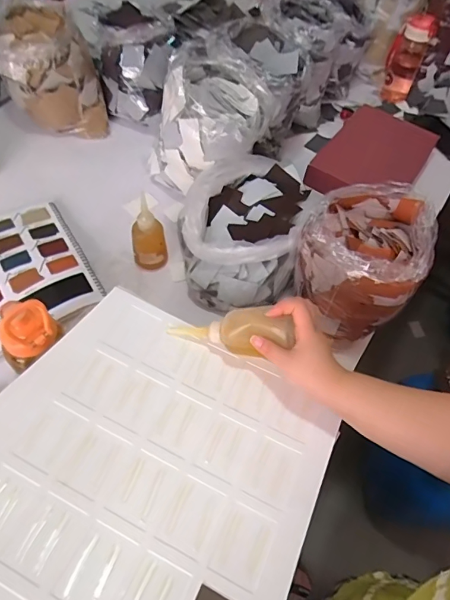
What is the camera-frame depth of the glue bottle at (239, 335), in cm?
55.1
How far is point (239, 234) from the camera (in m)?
0.743
